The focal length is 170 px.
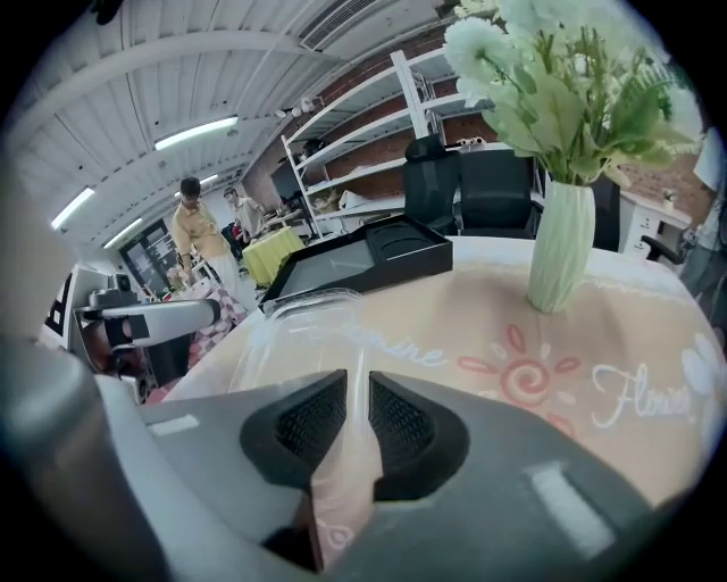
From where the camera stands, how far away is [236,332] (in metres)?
0.265

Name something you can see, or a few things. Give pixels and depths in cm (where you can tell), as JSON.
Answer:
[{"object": "black rectangular plastic tray", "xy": [340, 267], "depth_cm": 33.0}, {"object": "standing person", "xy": [200, 239]}, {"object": "clear plastic container", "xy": [289, 331]}, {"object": "pale green ribbed vase", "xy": [558, 256]}]

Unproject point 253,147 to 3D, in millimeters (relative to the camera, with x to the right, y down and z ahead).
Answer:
(-2816, -3722, 3358)

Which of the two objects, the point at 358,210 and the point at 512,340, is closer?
the point at 512,340

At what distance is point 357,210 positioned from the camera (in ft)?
6.778

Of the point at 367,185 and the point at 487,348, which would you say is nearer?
the point at 487,348

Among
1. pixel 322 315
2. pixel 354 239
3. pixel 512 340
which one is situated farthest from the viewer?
pixel 354 239

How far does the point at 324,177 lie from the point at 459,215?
270.0 centimetres

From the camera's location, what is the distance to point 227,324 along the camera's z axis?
1.085 meters

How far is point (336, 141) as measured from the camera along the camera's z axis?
1588 mm

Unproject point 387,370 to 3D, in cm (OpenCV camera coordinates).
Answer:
(2.6, 7.6, 14.7)

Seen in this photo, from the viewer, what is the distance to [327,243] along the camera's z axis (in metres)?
0.426

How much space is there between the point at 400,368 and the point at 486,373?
2.92 inches

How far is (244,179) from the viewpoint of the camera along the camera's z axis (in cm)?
466.2

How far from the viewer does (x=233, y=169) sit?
3.879 metres

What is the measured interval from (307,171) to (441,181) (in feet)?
8.170

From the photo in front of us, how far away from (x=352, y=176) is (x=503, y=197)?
1607 mm

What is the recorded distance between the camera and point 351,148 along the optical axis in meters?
2.051
